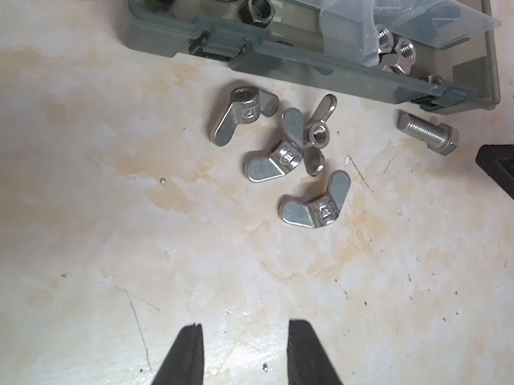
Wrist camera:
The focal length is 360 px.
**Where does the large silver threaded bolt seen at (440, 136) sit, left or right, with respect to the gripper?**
Right!

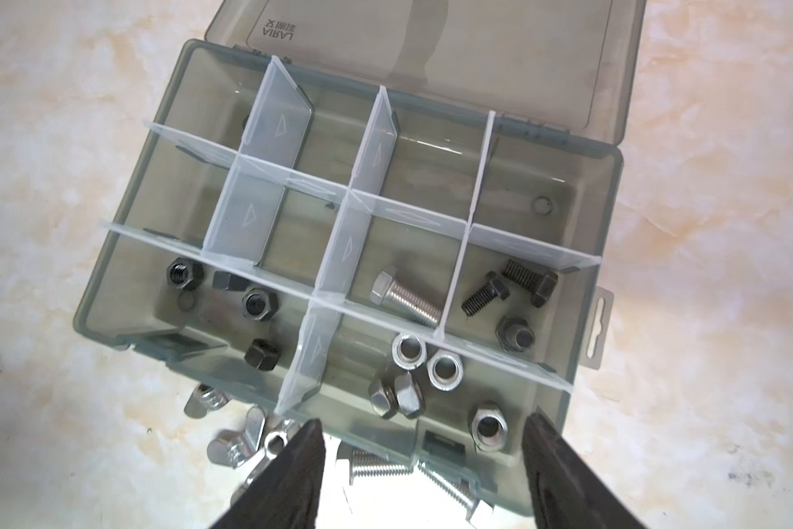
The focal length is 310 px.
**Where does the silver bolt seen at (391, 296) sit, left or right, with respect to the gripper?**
Left!

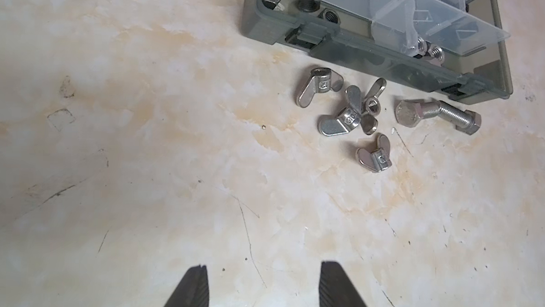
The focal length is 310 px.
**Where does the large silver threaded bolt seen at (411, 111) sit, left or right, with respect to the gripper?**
Right!

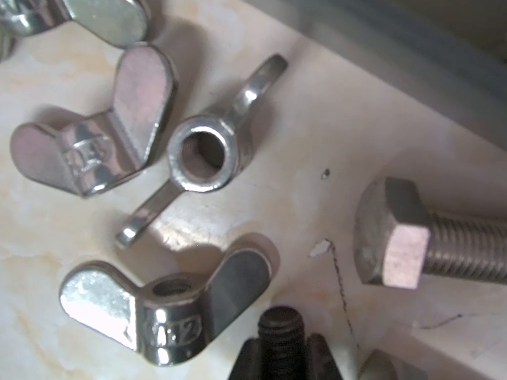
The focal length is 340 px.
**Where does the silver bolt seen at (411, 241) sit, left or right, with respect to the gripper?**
Right!

